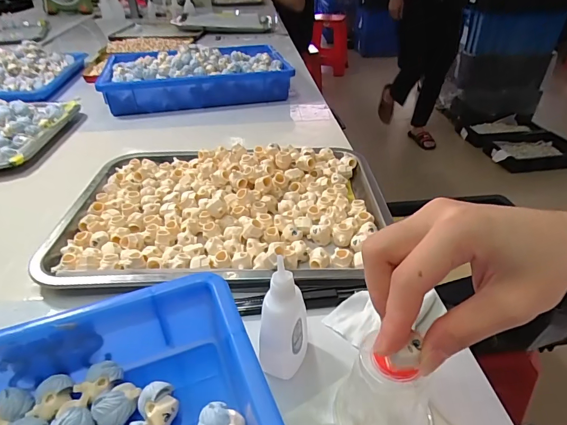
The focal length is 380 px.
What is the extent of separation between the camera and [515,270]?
0.18 m

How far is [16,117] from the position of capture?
617mm

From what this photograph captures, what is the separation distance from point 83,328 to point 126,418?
63 mm

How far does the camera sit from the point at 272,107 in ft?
2.51

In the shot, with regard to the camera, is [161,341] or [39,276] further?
[39,276]

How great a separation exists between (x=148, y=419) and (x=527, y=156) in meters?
2.38

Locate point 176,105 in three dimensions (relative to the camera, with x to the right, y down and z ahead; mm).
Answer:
(-203, -204, 733)

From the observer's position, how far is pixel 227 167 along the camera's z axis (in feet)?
1.56

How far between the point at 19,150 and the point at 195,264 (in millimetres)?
393

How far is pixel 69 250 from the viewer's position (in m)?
0.37

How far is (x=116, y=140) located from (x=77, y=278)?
39.4cm

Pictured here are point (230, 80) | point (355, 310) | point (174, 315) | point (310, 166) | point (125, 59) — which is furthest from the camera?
point (125, 59)

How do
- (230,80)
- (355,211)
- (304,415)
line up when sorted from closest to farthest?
(304,415)
(355,211)
(230,80)

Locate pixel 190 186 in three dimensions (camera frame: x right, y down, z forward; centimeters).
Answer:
(-11.3, -3.1, 46.8)

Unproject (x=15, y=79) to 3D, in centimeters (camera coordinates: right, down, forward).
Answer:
(-56.2, -27.9, 80.5)

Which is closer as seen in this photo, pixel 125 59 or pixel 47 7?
pixel 125 59

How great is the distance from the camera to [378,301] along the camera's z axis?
0.21 metres

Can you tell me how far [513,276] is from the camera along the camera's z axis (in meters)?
0.18

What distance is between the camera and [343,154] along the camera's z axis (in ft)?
1.74

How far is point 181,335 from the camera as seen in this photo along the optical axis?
290 mm

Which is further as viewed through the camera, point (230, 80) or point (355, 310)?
point (230, 80)

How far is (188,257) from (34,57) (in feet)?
2.66

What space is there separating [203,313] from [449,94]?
252.4 centimetres
